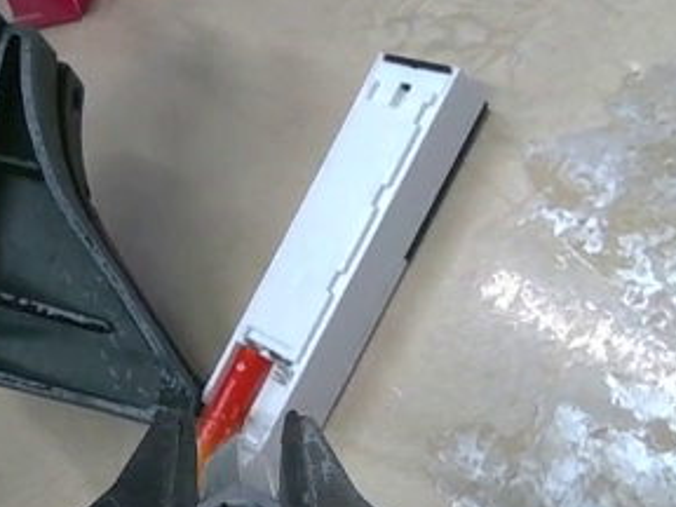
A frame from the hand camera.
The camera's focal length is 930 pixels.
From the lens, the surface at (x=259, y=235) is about 30 cm away.
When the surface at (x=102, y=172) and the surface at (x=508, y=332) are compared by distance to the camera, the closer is the surface at (x=508, y=332).
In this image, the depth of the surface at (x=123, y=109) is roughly 37 cm.
